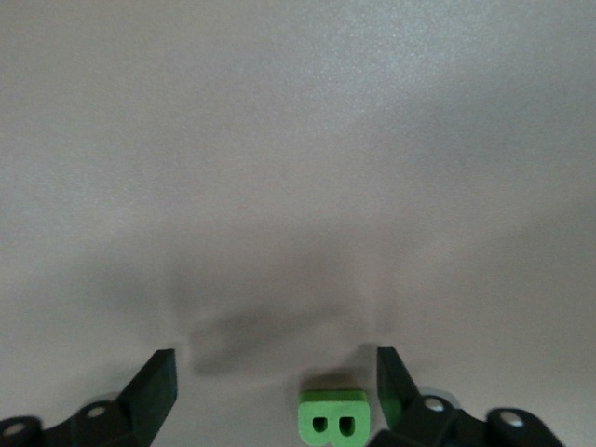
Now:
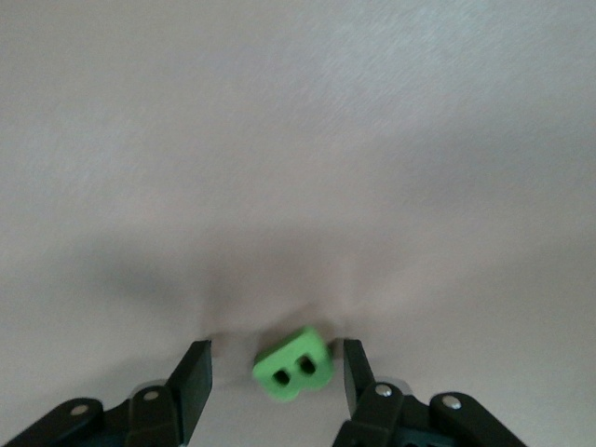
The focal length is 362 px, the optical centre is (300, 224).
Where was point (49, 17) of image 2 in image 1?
[10, 191]
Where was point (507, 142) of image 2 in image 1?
[449, 248]
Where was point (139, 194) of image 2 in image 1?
[111, 334]
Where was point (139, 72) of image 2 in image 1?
[96, 228]
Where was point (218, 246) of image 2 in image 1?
[190, 372]
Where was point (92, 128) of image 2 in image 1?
[61, 282]
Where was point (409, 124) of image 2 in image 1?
[352, 243]
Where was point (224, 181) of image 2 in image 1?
[188, 314]
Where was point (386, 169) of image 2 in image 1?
[336, 286]
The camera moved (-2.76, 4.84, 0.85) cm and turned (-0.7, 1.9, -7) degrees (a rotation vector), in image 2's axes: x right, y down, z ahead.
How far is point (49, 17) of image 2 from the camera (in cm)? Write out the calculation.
Match in image 1: (10, 191)
Lens distortion: small
With the camera's turn undone = (10, 191) rotated by (0.7, -1.9, 7) degrees = (-4, 149)
Shift in y = 149 − 17 = 132 px
Pixels from centre = 149 − 224 = -75 px
Depth = (focal length × move down − pixels from centre × move ahead) / shift = (362 × 4.84 − (-75) × 0.85) / 132 = (1752.08 − (-63.75)) / 132 = 1815.83 / 132 = 13.8 cm
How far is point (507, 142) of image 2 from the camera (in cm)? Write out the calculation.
Match in image 1: (449, 248)
Lens distortion: small
With the camera's turn undone = (449, 248) rotated by (0.7, -1.9, 7) degrees = (431, 260)
Shift in y = 260 − 142 = 118 px
Pixels from centre = 260 − 224 = 36 px
Depth = (focal length × move down − pixels from centre × move ahead) / shift = (362 × 4.84 − 36 × 0.85) / 118 = (1752.08 − 30.6) / 118 = 1721.48 / 118 = 14.6 cm
